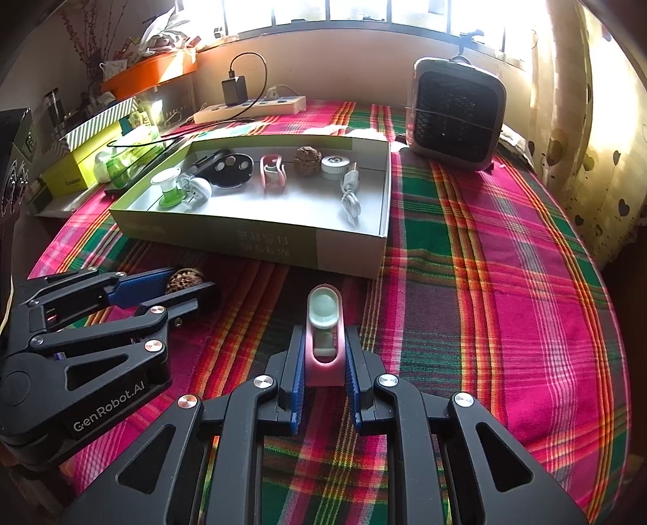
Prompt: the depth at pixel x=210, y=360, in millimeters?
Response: 122 mm

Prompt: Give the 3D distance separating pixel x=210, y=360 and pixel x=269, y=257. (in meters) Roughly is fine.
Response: 0.07 m

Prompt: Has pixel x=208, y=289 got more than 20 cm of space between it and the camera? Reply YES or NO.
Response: NO

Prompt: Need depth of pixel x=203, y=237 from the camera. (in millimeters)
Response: 159 mm

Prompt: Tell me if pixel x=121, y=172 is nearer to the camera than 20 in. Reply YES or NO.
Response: YES

